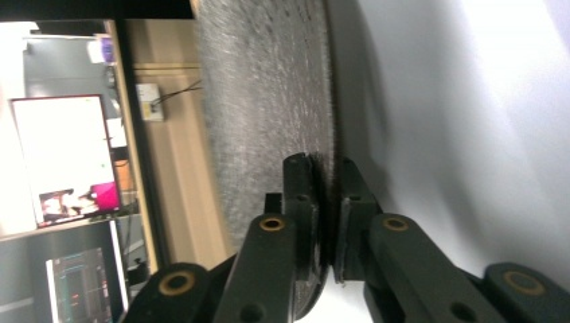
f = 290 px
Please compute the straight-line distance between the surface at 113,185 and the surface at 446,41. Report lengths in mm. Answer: 1568
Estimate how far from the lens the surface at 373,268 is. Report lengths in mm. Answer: 71
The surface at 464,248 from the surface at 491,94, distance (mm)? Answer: 43
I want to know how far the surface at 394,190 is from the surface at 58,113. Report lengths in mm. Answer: 1640
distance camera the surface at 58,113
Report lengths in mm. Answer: 1320
